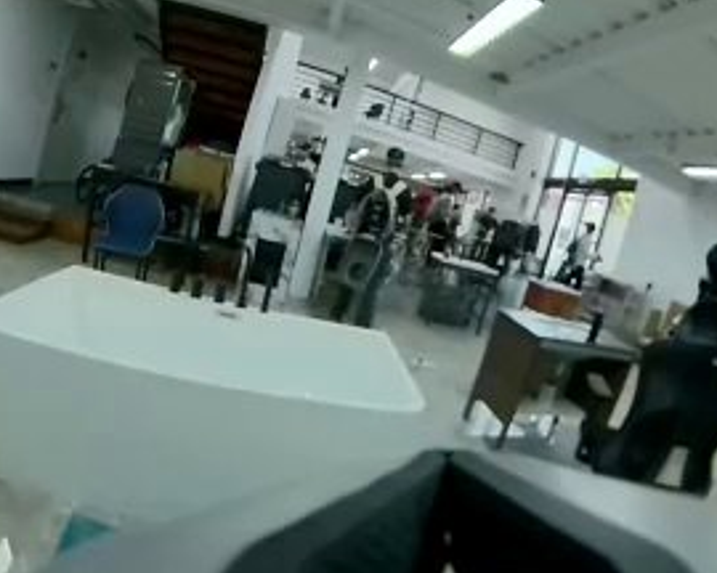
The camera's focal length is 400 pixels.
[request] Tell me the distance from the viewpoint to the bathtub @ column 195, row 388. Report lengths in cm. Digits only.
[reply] 116.2
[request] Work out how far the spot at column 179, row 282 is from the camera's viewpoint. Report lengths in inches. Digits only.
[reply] 71.6
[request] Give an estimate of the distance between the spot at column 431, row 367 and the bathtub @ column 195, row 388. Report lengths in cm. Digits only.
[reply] 241.2
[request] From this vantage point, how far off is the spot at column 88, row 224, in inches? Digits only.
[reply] 133.6
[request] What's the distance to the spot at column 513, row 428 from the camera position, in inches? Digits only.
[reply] 99.9
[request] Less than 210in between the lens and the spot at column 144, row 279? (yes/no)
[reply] Yes.
